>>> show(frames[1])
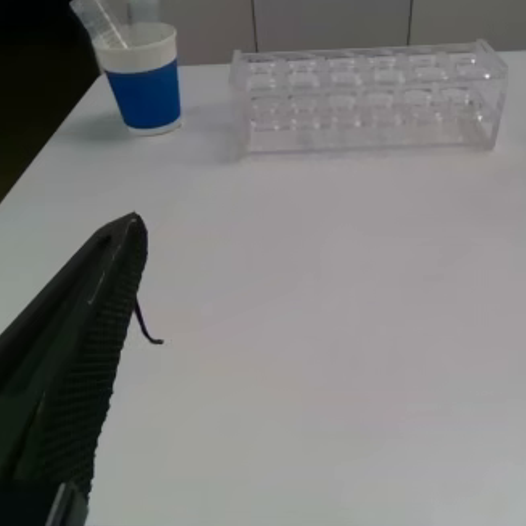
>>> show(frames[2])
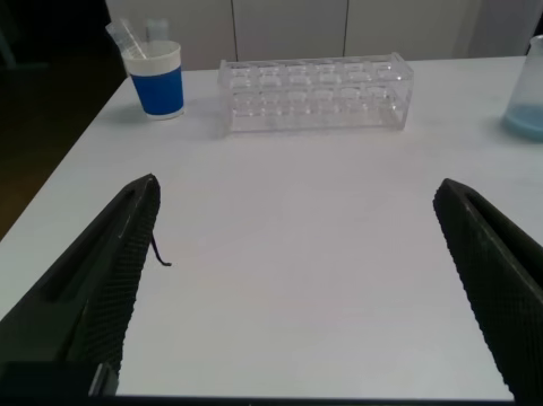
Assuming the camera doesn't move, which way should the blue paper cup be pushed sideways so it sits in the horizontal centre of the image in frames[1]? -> right
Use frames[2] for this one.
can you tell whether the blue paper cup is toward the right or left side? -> left
